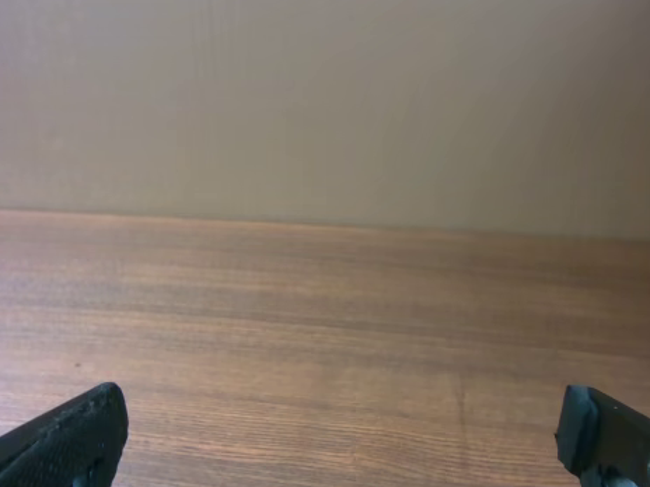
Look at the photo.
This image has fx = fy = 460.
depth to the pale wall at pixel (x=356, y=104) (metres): 0.57
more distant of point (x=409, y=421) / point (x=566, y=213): point (x=566, y=213)
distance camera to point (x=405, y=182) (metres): 0.60
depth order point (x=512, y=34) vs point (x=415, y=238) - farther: point (x=415, y=238)
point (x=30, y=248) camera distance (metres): 0.58
